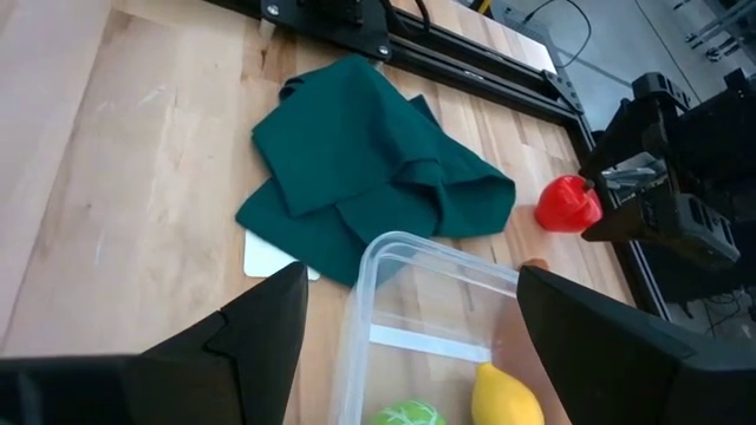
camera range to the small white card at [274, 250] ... 25 cm
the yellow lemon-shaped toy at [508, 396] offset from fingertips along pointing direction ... 9 cm
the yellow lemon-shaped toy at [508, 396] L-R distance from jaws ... right by 7 cm
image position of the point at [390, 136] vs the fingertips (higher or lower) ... higher
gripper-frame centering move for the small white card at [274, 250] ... left by 8 cm; down by 5 cm
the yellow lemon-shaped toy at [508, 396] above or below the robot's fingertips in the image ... below
